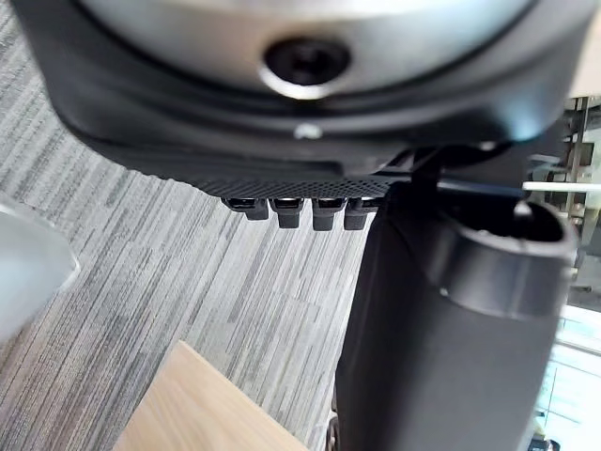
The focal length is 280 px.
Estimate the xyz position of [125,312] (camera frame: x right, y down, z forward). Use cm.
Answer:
(-42.5, 15.7, 63.3)

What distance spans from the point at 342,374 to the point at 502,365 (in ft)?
0.118

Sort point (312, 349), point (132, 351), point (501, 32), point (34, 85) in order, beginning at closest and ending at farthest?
point (501, 32), point (34, 85), point (132, 351), point (312, 349)

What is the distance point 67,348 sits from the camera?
1.851 ft

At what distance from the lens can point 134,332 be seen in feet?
2.156

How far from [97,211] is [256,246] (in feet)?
1.357

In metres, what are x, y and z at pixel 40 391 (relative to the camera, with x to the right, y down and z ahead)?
(-0.536, 0.291, 0.541)

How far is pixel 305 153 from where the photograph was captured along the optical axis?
5.5 centimetres

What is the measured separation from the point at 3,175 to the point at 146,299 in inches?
13.53

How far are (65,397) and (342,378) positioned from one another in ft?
2.556

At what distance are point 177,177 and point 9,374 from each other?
729 millimetres

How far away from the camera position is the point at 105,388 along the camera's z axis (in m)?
0.629

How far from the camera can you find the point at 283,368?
3.542 ft

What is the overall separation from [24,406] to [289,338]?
0.721 meters

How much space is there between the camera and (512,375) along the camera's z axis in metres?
0.047

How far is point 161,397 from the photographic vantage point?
621 mm

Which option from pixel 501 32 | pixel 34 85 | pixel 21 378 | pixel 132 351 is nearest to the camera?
pixel 501 32

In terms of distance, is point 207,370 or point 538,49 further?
point 207,370

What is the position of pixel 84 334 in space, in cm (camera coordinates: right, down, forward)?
(-47.8, 18.9, 58.3)

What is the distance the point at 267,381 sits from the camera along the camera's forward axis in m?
1.023

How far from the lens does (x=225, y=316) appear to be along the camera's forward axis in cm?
84.0

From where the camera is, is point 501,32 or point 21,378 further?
point 21,378

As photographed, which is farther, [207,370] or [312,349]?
[312,349]
